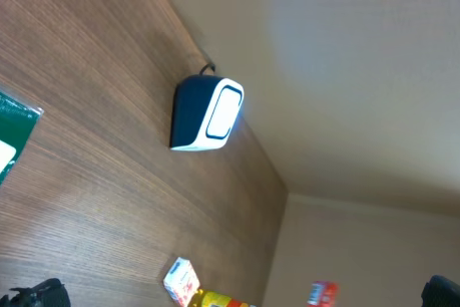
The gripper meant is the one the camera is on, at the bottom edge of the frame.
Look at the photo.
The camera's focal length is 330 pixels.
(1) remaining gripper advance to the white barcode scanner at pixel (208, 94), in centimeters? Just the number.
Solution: 39.9
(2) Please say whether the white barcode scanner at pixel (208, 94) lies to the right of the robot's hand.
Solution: no
